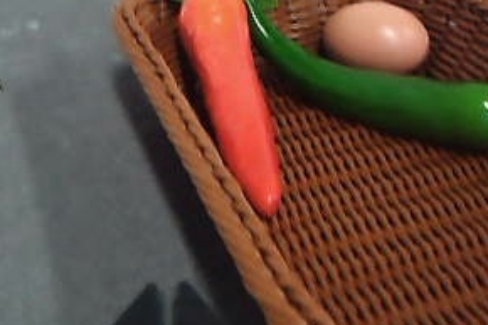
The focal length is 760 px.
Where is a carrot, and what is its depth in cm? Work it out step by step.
Location: (233, 90)
Endpoints: (205, 107), (264, 93)
Size in pixels = √((264 − 205)² + (107 − 93)²) = 61 px
True size ≈ 3.0 cm
Depth = focal length × true size / size in pixels = 760 × 3.0 / 61 = 37.4 cm
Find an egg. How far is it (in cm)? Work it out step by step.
Location: (377, 36)
Endpoints: (323, 26), (430, 44)
Size in pixels = √((430 − 323)² + (44 − 26)²) = 109 px
True size ≈ 5.9 cm
Depth = focal length × true size / size in pixels = 760 × 5.9 / 109 = 41.1 cm
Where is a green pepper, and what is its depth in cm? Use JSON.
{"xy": [384, 98], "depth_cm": 38.2}
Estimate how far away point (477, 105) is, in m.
0.35
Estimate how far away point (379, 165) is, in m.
0.37
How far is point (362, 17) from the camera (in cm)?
43.0
